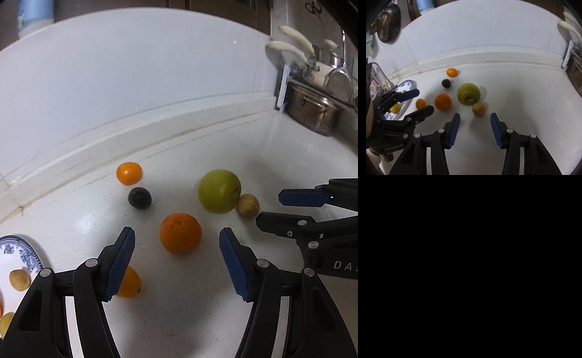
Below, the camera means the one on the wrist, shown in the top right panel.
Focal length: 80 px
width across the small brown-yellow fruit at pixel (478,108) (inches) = 1.0
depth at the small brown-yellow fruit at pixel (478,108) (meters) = 0.153
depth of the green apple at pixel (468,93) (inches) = 6.1
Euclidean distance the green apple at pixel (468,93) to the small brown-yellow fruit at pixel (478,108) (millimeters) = 33
